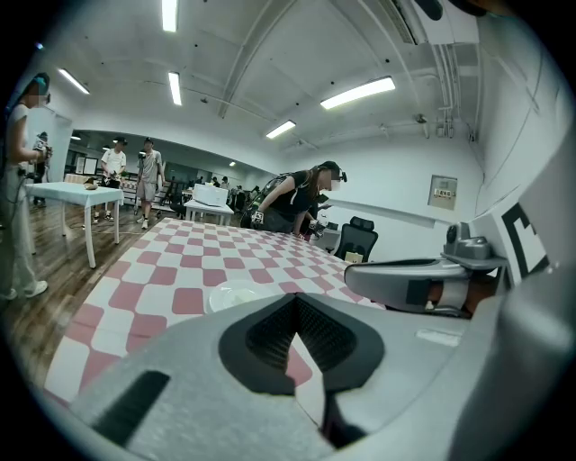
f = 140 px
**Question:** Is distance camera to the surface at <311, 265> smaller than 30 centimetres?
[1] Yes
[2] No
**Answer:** 2

